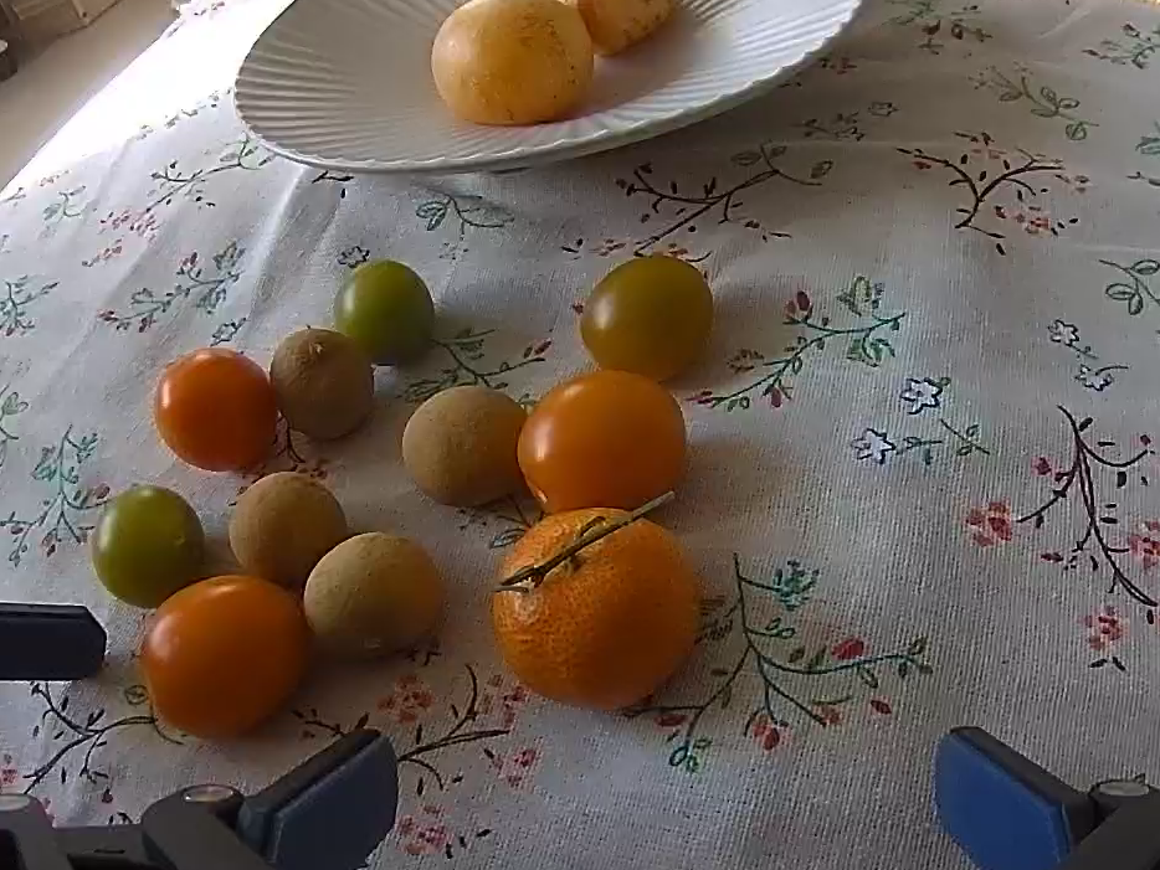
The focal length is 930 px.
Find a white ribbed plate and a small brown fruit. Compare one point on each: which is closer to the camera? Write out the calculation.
White ribbed plate: pixel (332, 88), depth ≈ 26.2 cm
Small brown fruit: pixel (462, 436), depth ≈ 18.4 cm
Compare the depths: 18.4 < 26.2
Closer to the camera: small brown fruit
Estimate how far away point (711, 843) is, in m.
0.148
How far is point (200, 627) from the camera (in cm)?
16.0
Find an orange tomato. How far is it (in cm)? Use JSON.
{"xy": [221, 654], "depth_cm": 16.0}
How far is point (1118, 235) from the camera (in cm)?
21.6
